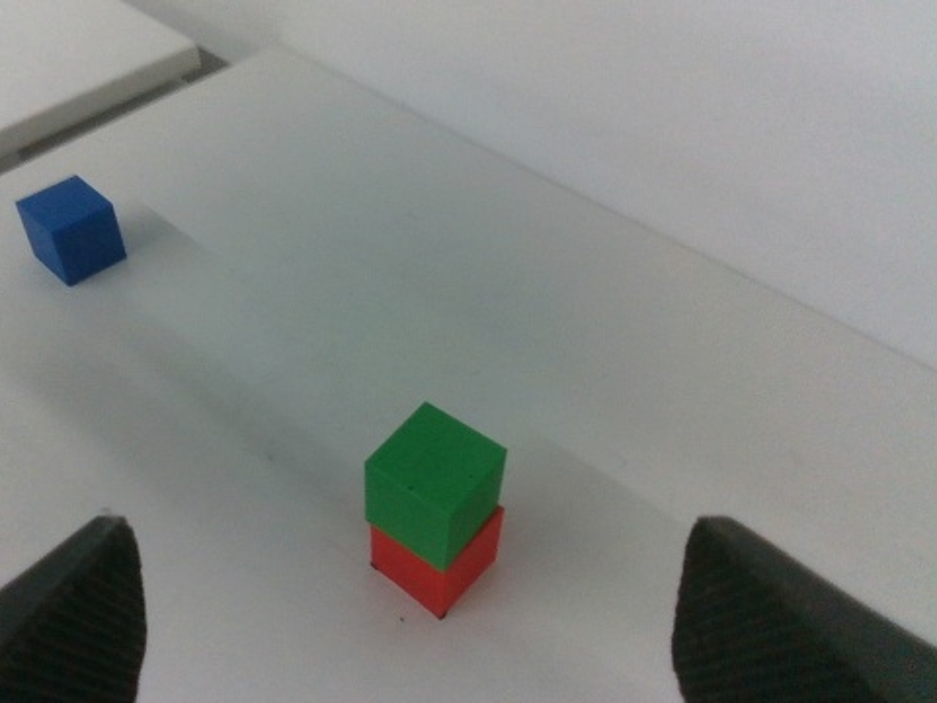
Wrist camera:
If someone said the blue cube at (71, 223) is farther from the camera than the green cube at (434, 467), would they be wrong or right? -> right
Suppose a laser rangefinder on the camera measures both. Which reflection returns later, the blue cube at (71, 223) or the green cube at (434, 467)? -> the blue cube
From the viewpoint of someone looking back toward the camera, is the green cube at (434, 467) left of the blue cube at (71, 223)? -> yes
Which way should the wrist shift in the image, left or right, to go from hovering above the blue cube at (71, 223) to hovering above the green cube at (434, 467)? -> right
